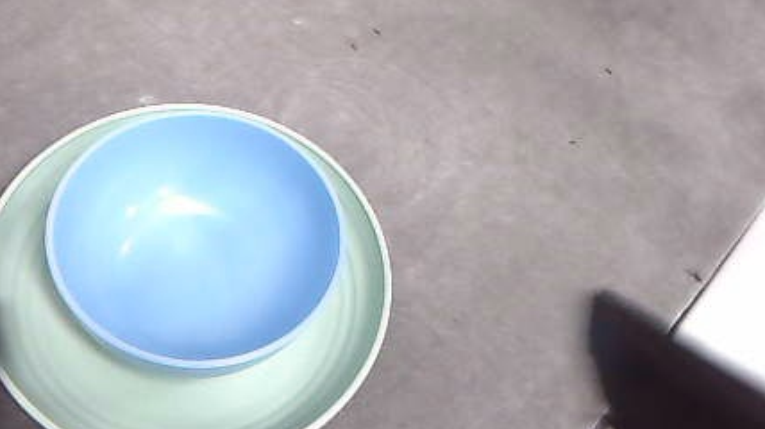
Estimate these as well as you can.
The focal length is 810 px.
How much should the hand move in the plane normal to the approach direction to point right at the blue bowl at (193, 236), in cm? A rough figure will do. 6 cm left; 14 cm down
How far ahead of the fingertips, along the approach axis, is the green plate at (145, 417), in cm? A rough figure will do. Around 20 cm
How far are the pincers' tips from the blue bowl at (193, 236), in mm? Around 323 mm
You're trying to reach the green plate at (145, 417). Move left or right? Left
